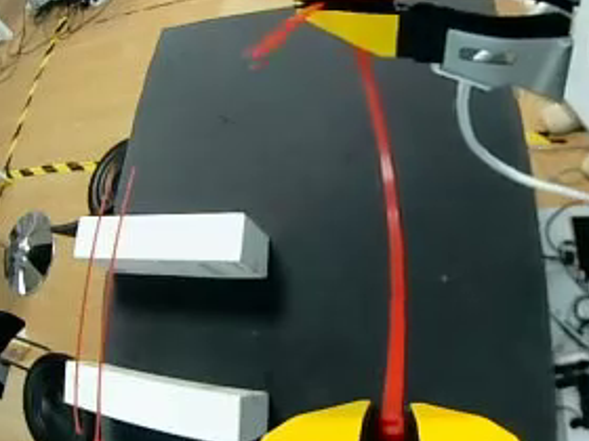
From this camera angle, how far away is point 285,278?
639mm

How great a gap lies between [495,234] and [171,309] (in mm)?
499

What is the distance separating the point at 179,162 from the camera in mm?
750

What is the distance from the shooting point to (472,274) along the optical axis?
1.895 ft

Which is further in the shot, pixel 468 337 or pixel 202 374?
pixel 202 374

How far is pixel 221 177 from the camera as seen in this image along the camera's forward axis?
719 millimetres

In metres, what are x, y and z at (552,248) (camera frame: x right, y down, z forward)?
(0.752, 0.088, 1.154)

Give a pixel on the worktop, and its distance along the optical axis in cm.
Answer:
(242, 137), 73.5 cm

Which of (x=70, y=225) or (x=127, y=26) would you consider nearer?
(x=70, y=225)

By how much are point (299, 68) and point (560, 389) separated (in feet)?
3.493

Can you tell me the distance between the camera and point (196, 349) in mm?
637

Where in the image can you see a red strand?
(108,307)

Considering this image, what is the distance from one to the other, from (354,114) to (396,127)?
0.072 metres

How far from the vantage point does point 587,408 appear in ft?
3.147

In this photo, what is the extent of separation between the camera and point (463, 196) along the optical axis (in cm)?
61.5

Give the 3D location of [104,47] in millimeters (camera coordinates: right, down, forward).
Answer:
(-1063, -895, 2112)

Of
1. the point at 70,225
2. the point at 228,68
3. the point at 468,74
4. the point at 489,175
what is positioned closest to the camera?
the point at 468,74

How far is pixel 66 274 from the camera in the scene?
170.6 centimetres

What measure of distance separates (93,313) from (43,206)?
63.3 cm
